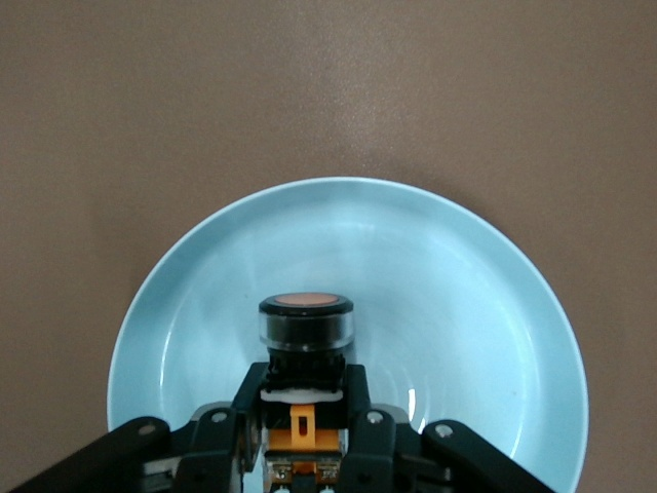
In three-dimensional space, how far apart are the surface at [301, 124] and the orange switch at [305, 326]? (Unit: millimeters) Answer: The distance is about 83 mm.
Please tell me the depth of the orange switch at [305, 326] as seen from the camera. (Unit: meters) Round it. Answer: About 0.13 m from the camera.
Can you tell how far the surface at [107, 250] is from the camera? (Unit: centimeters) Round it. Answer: 17 cm.
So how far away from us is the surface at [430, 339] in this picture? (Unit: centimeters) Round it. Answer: Estimated at 17 cm.
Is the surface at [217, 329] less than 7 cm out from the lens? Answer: Nope
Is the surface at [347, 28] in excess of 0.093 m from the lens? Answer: Yep
